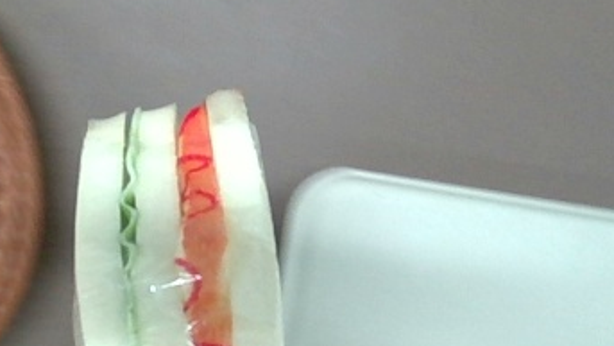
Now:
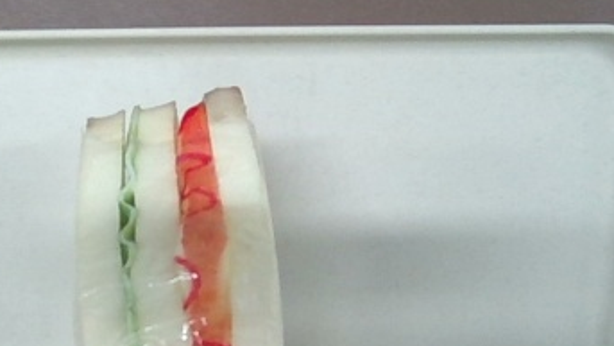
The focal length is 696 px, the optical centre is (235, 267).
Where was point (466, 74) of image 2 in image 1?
out of view
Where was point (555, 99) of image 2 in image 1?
out of view
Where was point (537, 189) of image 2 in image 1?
out of view
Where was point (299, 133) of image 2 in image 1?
out of view
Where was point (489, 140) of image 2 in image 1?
out of view
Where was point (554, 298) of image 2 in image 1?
out of view
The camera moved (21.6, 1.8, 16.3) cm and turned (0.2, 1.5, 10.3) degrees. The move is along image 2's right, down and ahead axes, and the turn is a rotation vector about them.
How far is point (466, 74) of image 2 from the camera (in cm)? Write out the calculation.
Match in image 1: out of view, so can't triangulate
Depth by eye: about 28.3 cm
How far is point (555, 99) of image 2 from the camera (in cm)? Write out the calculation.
Match in image 1: out of view, so can't triangulate
Depth by eye: about 28.7 cm
